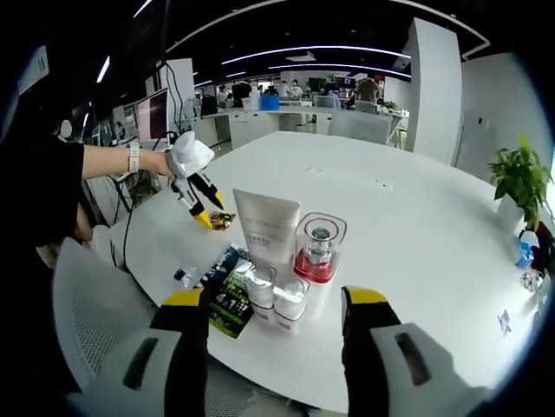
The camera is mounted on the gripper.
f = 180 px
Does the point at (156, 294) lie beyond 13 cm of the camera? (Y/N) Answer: Y
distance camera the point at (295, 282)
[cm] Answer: 15.1 cm
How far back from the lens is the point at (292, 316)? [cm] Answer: 15.3 cm
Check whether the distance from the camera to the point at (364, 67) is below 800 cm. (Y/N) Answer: Y
